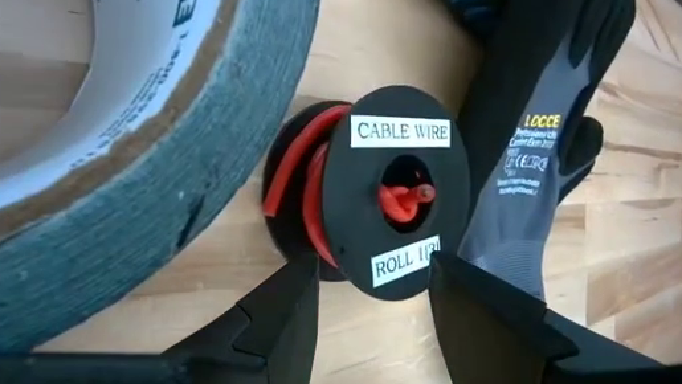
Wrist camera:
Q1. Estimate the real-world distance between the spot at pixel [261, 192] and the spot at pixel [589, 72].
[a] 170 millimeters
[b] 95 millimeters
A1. a

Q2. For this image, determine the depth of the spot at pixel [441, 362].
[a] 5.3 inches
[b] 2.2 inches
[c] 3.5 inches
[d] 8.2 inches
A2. d

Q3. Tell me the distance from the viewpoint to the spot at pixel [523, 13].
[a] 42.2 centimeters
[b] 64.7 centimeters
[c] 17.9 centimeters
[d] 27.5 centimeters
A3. c

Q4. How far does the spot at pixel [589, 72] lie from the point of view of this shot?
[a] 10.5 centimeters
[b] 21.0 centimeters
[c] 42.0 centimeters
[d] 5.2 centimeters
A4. b

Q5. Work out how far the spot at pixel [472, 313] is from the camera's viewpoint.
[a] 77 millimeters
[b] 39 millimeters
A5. a

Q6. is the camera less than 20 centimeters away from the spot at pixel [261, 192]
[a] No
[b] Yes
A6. b

